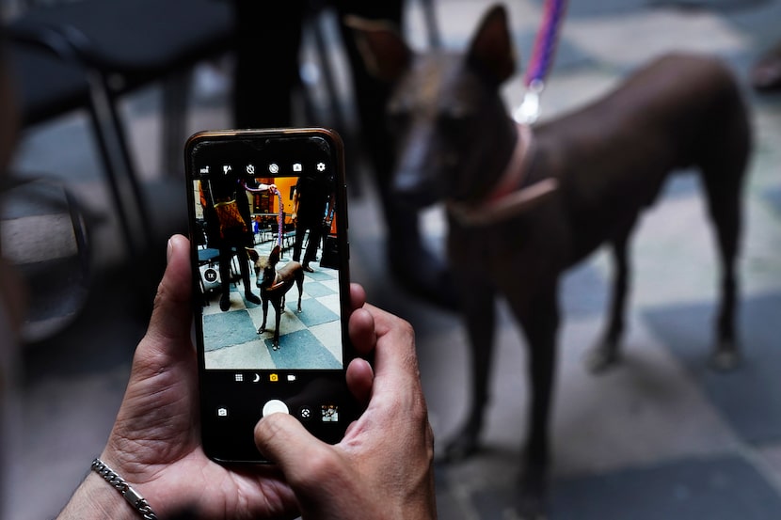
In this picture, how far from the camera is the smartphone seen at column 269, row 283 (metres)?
0.622

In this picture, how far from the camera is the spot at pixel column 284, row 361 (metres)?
0.651

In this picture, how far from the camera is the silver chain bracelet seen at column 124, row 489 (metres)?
0.656

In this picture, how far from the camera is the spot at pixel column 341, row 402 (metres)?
0.659

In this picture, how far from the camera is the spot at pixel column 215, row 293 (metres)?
0.638

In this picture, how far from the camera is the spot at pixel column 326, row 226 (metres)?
0.640

